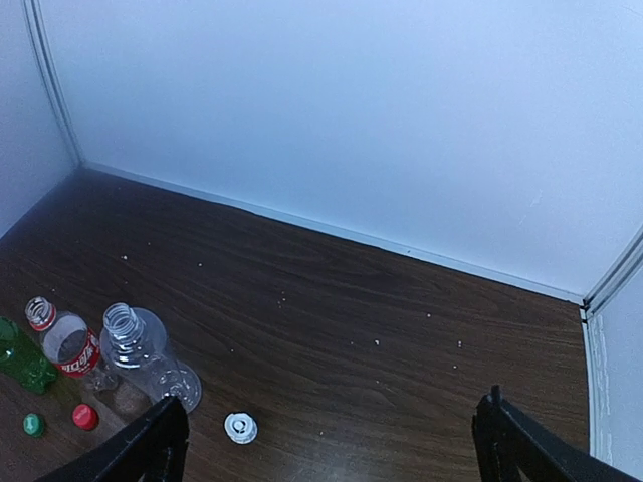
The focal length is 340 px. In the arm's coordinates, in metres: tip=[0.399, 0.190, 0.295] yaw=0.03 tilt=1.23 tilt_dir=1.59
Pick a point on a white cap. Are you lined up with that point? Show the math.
White cap: pixel (239, 426)
Going straight down, the gripper lands: below the picture
Error right in the picture ≈ -0.085 m
Error up in the picture ≈ 0.064 m
Picture right, in the arm's axes = (cos(yaw), sin(yaw)) = (cos(0.03), sin(0.03)) = (1.000, 0.030)
Picture up, in the arm's axes = (-sin(yaw), cos(yaw)) = (-0.030, 1.000)
Move = error right · picture right + error up · picture up = -0.085 · (1.000, 0.030) + 0.064 · (-0.030, 1.000) = (-0.087, 0.061) m
Target = tip + move = (0.399, 0.190) + (-0.087, 0.061) = (0.312, 0.251) m
Length of the move = √((-0.087)² + 0.061²) = 0.106 m
Lined up (within 0.02 m)? 0.106 ≥ 0.02, so no
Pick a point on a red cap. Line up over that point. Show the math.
Red cap: pixel (85, 417)
Going straight down, the gripper lands: below the picture
Error right in the picture ≈ -0.281 m
Error up in the picture ≈ 0.042 m
Picture right, in the arm's axes = (cos(yaw), sin(yaw)) = (cos(0.03), sin(0.03)) = (1.000, 0.030)
Picture up, in the arm's axes = (-sin(yaw), cos(yaw)) = (-0.030, 1.000)
Move = error right · picture right + error up · picture up = -0.281 · (1.000, 0.030) + 0.042 · (-0.030, 1.000) = (-0.282, 0.034) m
Target = tip + move = (0.399, 0.190) + (-0.282, 0.034) = (0.117, 0.224) m
Length of the move = √((-0.282)² + 0.034²) = 0.284 m
Lined up to begin with (within 0.02 m)? 0.284 ≥ 0.02, so no
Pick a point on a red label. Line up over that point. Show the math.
Red label: pixel (81, 366)
Going straight down, the gripper lands: below the picture
Error right in the picture ≈ -0.255 m
Error up in the picture ≈ 0.083 m
Picture right, in the arm's axes = (cos(yaw), sin(yaw)) = (cos(0.03), sin(0.03)) = (1.000, 0.030)
Picture up, in the arm's axes = (-sin(yaw), cos(yaw)) = (-0.030, 1.000)
Move = error right · picture right + error up · picture up = -0.255 · (1.000, 0.030) + 0.083 · (-0.030, 1.000) = (-0.257, 0.075) m
Target = tip + move = (0.399, 0.190) + (-0.257, 0.075) = (0.142, 0.265) m
Length of the move = √((-0.257)² + 0.075²) = 0.268 m
Lined up to begin with (within 0.02 m)? 0.268 ≥ 0.02, so no
